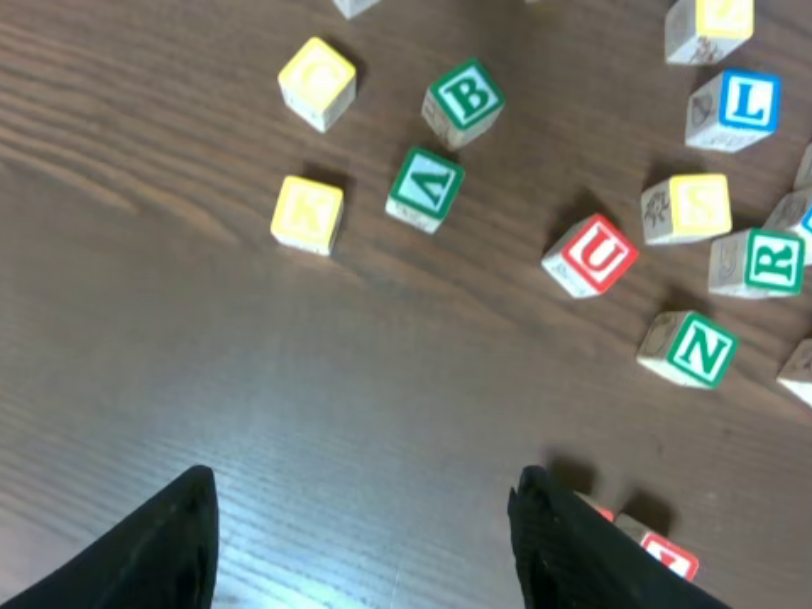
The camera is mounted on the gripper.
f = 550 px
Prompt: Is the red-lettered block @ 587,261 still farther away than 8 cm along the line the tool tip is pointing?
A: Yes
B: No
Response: A: Yes

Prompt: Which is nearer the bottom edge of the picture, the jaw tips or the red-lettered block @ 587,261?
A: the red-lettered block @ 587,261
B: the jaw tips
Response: B: the jaw tips

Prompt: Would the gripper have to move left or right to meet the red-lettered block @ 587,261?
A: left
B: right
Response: B: right

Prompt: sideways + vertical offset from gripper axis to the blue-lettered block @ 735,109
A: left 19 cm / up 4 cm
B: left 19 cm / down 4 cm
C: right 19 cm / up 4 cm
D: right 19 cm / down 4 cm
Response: C: right 19 cm / up 4 cm

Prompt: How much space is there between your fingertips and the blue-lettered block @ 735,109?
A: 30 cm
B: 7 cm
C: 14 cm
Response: A: 30 cm

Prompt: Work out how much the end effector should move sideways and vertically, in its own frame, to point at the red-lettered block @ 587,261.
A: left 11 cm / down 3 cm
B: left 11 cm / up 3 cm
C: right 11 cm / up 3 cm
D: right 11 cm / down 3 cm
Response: D: right 11 cm / down 3 cm

